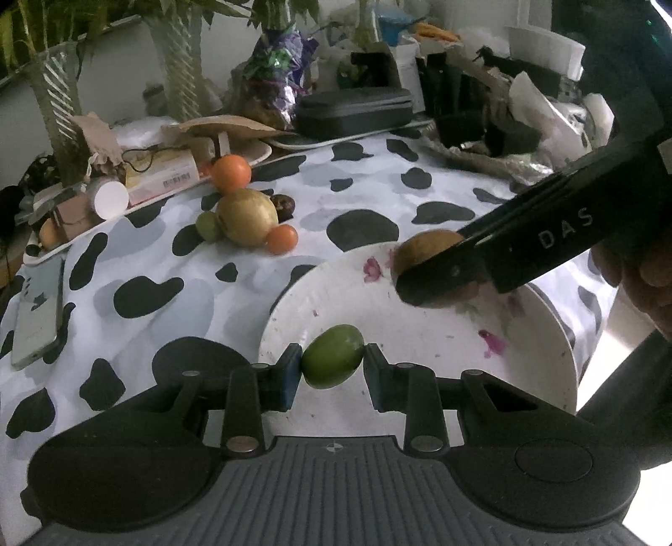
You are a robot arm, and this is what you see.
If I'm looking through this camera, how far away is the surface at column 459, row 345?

8.0 inches.

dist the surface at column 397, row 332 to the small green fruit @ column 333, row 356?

3.5 inches.

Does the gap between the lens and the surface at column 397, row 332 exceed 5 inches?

Yep.

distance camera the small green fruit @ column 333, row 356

5.5 inches.

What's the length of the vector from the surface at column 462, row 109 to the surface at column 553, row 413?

27.1 inches.

